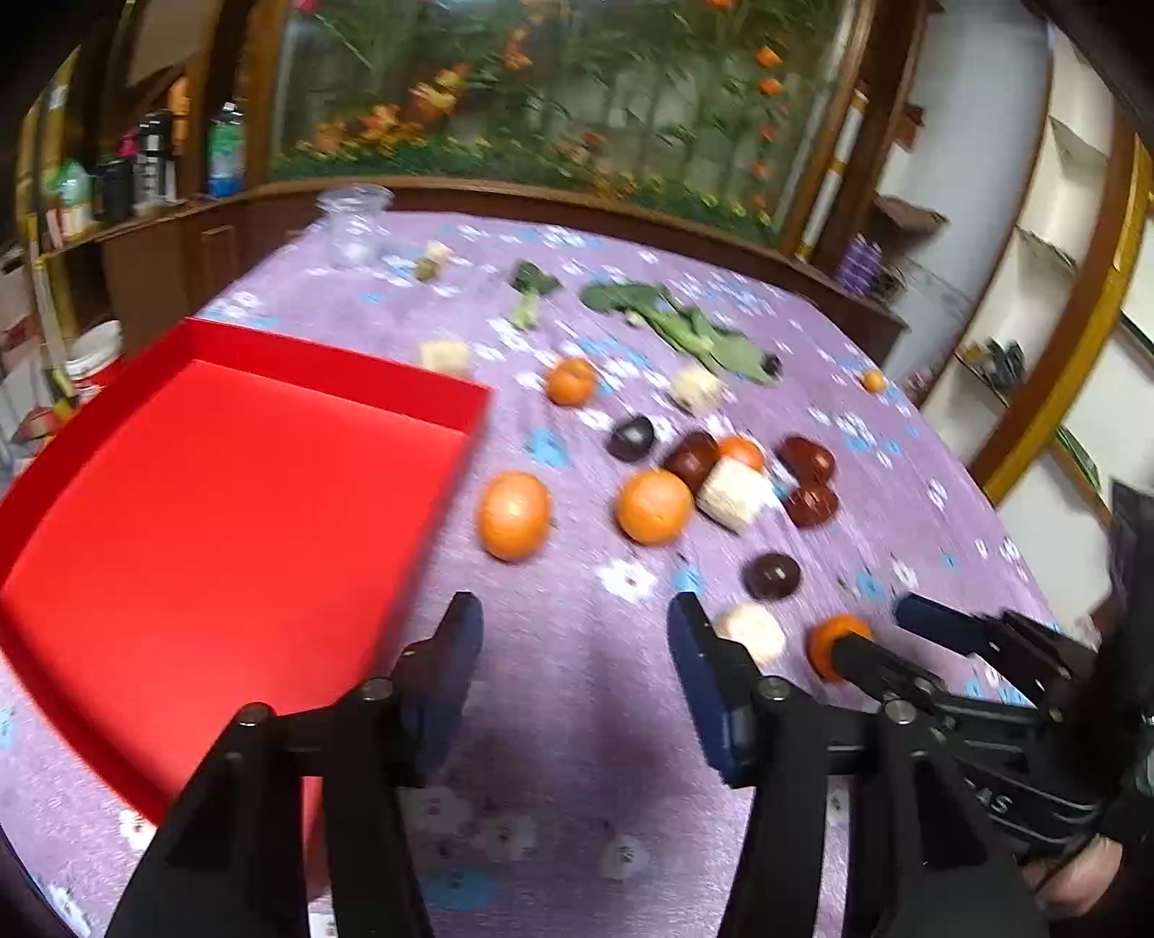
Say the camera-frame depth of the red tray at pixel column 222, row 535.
The depth is 0.151m.
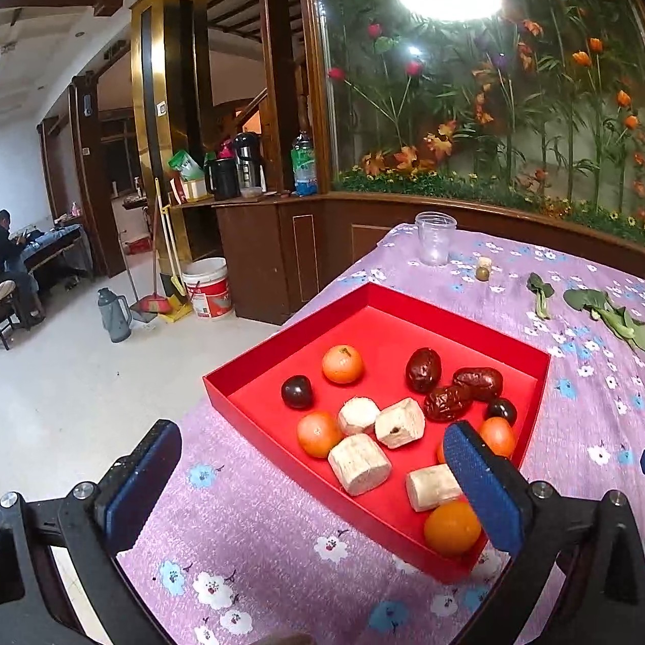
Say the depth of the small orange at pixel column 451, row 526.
The depth is 0.137m.
